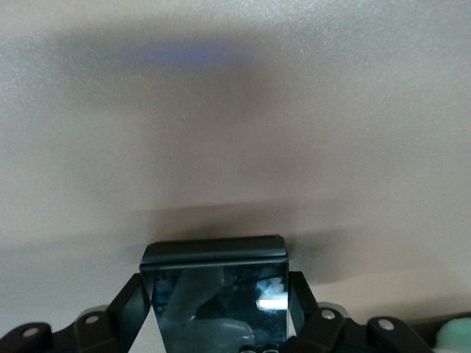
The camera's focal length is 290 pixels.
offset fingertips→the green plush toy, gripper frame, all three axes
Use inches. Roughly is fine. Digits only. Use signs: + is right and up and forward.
(5, -1, 0)
